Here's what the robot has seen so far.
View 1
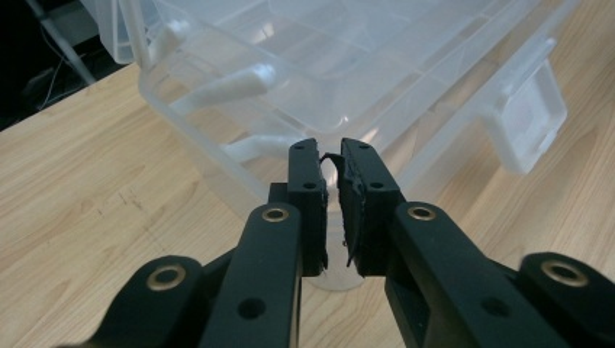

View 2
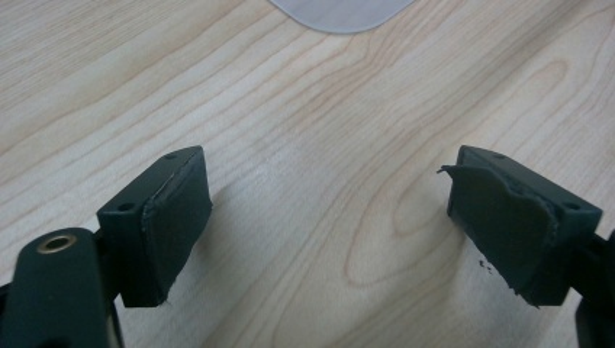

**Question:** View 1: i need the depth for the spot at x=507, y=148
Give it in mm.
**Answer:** Approximately 182 mm.

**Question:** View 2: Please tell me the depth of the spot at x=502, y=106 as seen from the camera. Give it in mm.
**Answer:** Approximately 119 mm.

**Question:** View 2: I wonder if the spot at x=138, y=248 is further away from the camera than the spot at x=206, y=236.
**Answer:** No.

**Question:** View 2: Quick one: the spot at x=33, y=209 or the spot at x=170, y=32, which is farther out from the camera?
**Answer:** The spot at x=170, y=32.

